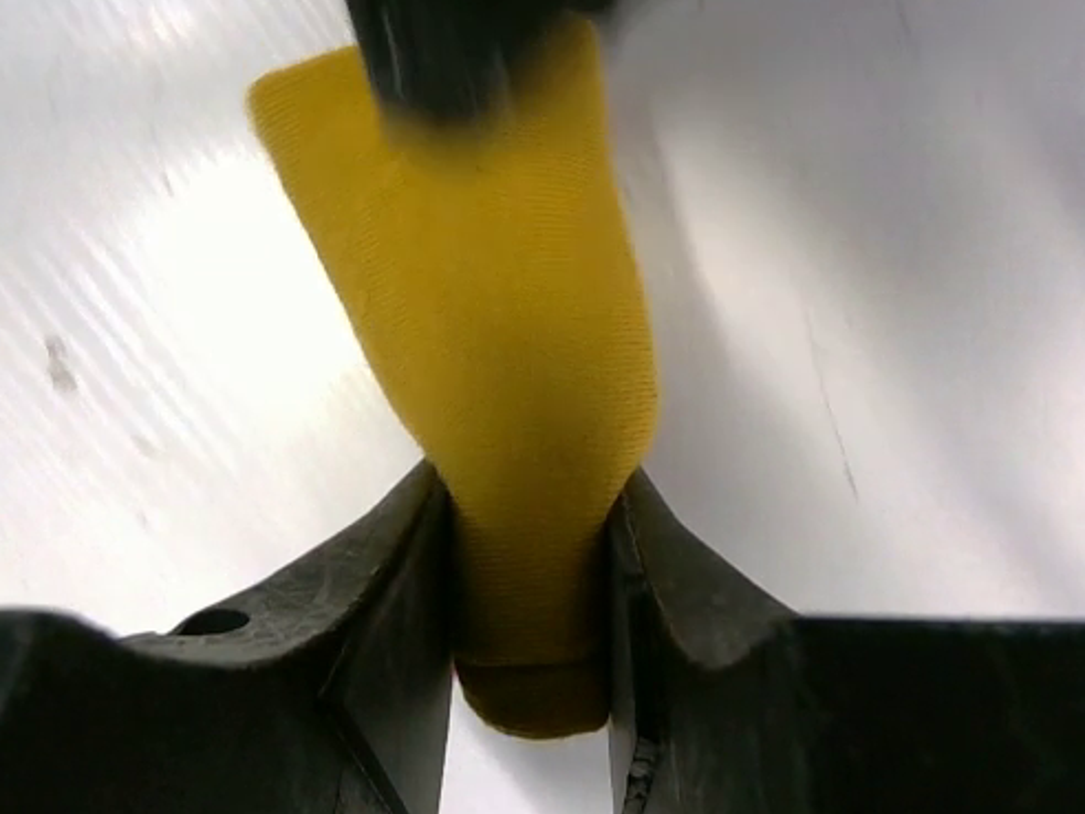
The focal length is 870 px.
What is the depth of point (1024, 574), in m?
0.16
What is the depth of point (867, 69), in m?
0.15
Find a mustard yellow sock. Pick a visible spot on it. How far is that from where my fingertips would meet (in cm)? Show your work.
Where the fingertips would meet: at (533, 467), depth: about 14.9 cm
Mustard yellow sock: at (470, 243), depth: about 11.1 cm
Ahead = object depth - fingertip depth = 11.1 - 14.9 = -3.8 cm
Right of the fingertips: about -0.7 cm
Down from the fingertips: about -3.3 cm
Total distance = sqrt(ahead^2 + right^2 + down^2) = sqrt((-3.8)^2 + (-0.7)^2 + (-3.3)^2) = 5.1 cm
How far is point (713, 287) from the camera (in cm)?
15.3
